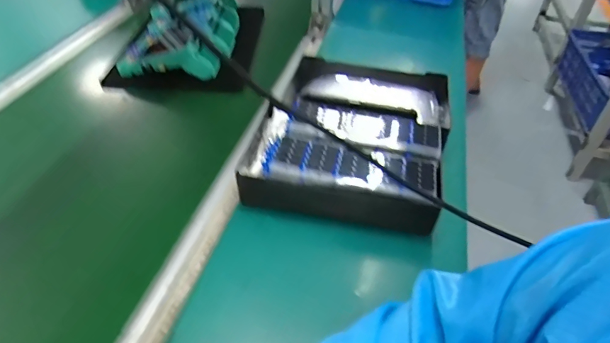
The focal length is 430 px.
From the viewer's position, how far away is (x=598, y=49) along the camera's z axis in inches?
72.62

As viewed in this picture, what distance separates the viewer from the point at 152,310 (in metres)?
0.45

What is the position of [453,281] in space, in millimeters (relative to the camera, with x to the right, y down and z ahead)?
(135, 99, 374)

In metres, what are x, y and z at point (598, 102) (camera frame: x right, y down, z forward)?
(1.082, -0.255, 1.519)

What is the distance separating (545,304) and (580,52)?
1.94 metres

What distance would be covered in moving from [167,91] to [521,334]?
0.69 meters

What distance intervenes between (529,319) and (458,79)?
93.9 cm

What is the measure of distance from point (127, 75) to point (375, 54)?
597 mm

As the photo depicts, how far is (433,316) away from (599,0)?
255.8 cm

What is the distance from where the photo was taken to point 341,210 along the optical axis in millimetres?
529

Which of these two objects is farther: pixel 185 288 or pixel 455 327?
pixel 185 288

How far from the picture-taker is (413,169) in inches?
20.22

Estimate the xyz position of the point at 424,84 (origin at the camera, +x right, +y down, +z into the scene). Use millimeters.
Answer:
(199, -143, 699)

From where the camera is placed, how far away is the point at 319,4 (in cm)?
92.0

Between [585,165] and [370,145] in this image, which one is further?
[585,165]

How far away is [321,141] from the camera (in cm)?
54.9

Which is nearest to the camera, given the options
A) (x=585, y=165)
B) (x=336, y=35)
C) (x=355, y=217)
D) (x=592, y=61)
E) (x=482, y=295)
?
(x=482, y=295)

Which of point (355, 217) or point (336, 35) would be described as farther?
point (336, 35)

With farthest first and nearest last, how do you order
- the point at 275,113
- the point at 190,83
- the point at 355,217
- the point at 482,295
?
the point at 190,83 > the point at 275,113 > the point at 355,217 > the point at 482,295

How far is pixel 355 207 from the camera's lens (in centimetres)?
52.0

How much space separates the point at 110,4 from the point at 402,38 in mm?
716

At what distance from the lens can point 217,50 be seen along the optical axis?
0.82 m

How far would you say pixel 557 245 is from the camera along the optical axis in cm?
29.1
